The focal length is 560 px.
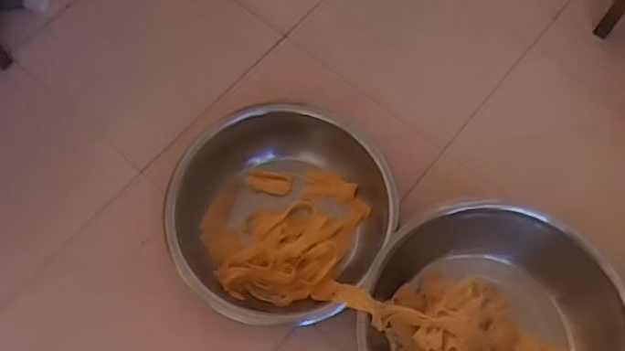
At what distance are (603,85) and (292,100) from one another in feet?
3.398

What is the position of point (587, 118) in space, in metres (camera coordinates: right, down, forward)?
(0.907, -0.188, 1.848)

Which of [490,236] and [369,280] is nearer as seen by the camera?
[369,280]

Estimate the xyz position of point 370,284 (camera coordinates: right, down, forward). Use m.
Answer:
(0.128, 0.241, 1.237)

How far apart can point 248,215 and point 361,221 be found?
29.4cm

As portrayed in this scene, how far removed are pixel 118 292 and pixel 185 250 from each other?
0.225 meters

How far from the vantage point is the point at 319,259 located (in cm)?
136.0

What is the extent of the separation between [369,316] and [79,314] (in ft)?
2.431

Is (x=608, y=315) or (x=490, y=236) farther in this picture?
(x=490, y=236)

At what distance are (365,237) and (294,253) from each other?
176mm

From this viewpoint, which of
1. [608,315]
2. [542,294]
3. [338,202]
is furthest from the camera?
[338,202]

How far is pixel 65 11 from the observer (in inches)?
66.79

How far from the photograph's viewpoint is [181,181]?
133.8 centimetres

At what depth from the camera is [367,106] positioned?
1.611m

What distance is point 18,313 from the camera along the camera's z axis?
1399 mm

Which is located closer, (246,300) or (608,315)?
(608,315)

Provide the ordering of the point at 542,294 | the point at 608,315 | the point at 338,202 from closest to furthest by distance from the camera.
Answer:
1. the point at 608,315
2. the point at 542,294
3. the point at 338,202

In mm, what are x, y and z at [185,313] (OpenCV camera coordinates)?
(-309, 338, 1368)

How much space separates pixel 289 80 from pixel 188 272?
56.4cm

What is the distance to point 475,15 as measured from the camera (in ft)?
6.614

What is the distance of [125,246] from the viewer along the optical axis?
1.464m

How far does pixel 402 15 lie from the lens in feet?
6.366

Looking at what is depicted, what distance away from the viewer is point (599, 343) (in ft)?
4.001
